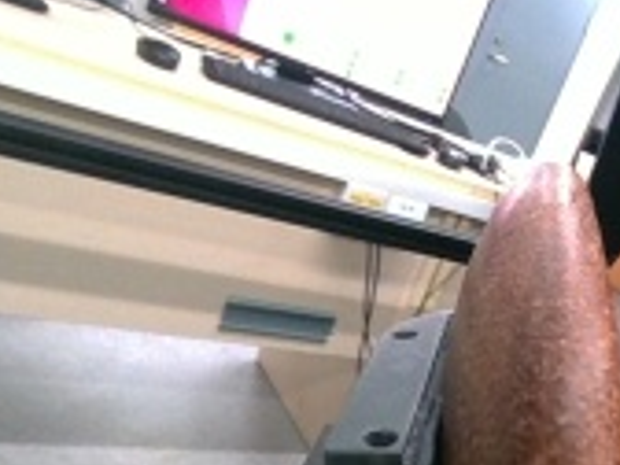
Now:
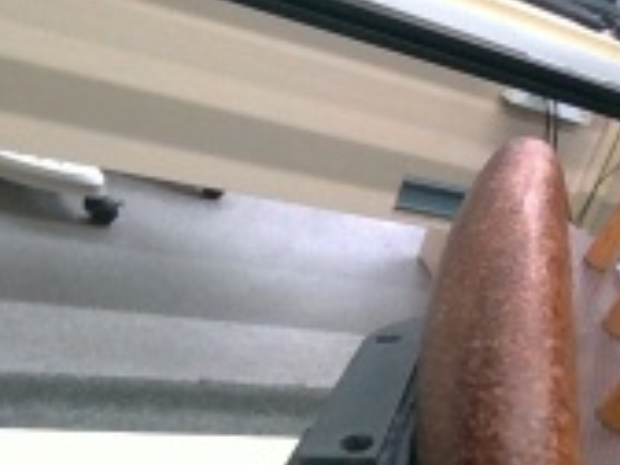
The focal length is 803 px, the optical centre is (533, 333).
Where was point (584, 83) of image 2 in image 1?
[399, 226]
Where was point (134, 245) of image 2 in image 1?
out of view
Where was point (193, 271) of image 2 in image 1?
[2, 390]
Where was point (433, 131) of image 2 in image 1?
[257, 254]
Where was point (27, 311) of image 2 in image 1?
out of view
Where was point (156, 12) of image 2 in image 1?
out of view
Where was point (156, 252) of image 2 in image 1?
out of view
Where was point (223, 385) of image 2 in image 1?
out of view
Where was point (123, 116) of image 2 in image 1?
out of view
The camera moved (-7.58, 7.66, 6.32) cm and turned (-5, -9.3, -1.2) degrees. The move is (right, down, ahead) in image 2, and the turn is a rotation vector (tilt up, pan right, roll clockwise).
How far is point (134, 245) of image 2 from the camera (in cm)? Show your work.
Same point in image 1: out of view, so can't triangulate
Depth by eye ≈ 161.1 cm
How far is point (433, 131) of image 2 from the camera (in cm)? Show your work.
Same point in image 1: (257, 254)
Lens distortion: small
Without the rotation = (257, 254) rotated by (5, 9.3, 1.2) degrees = (396, 183)
Shift in y = 183 - 131 = 52 px
Pixels from centre = 183 - 333 = -150 px
Depth = (focal length · move down - pixels from centre · move ahead) / shift = (803 · 7.66 - (-150) · 6.32) / 52 = (6150.98 - (-948)) / 52 = 7098.98 / 52 = 136.5 cm
